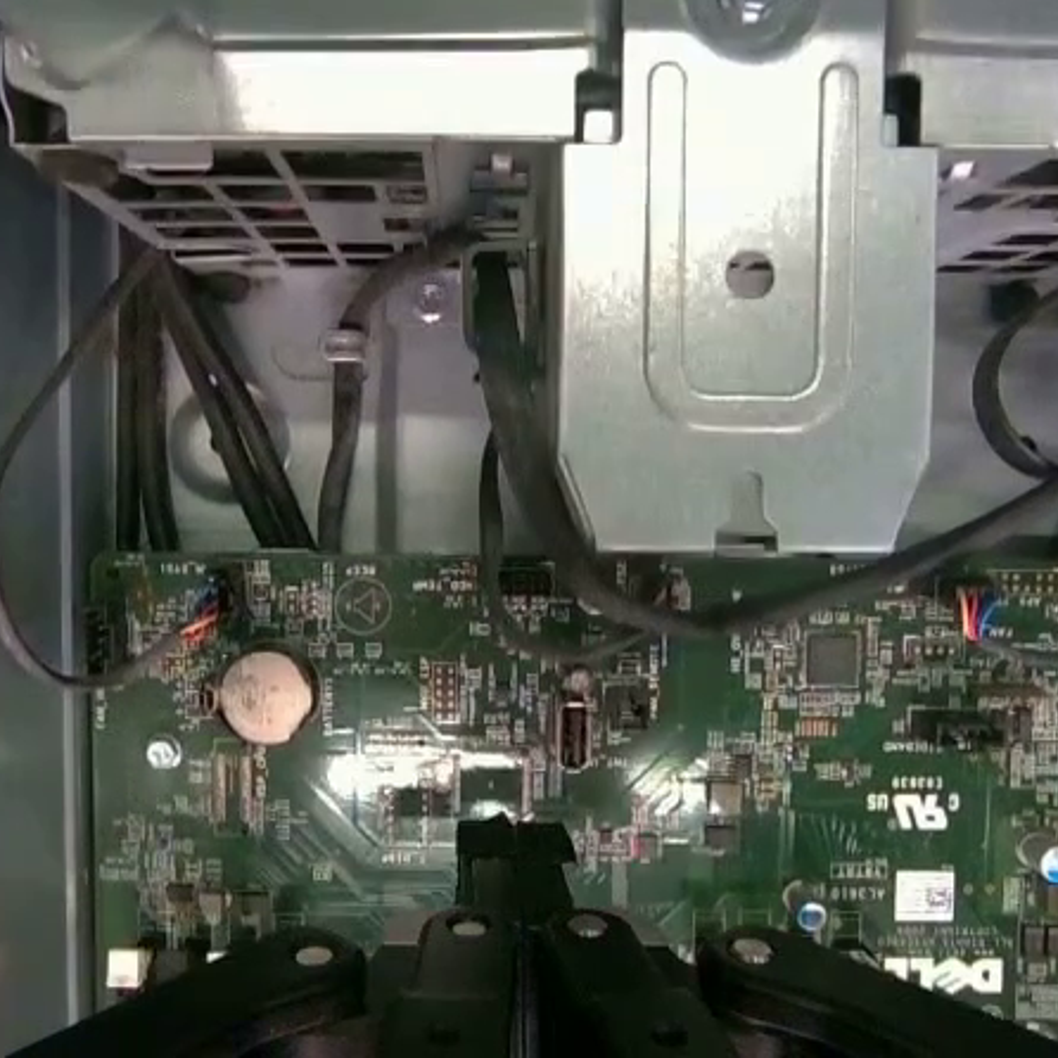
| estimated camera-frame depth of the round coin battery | 201 mm |
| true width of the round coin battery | 20 mm |
